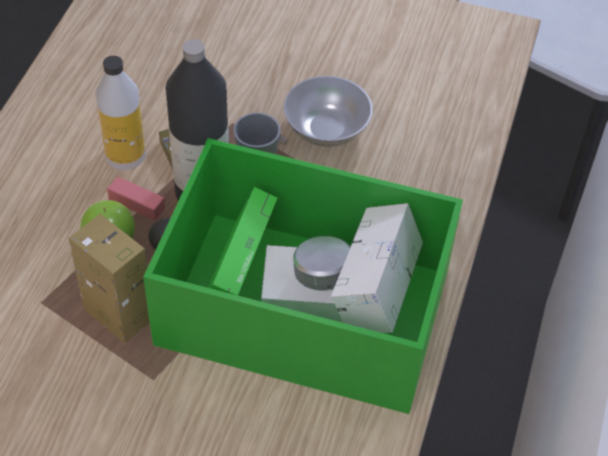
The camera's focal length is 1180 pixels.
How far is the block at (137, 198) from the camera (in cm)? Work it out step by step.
True size ≈ 9.2 cm
Endpoints: (109, 186), (162, 210)
Size in pixels = √((162 − 109)² + (210 − 186)²) = 58 px
Distance = focal length × true size / size in pixels = 1180 × 9.2 / 58 = 187.2 cm
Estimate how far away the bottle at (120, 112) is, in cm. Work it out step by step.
True size ≈ 6.2 cm
Endpoints: (99, 115), (139, 110)
Size in pixels = √((139 − 99)² + (115 − 110)²) = 40 px
Distance = focal length × true size / size in pixels = 1180 × 6.2 / 40 = 182.9 cm
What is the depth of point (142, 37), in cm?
208.9
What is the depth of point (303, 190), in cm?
173.2
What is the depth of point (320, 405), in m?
1.645
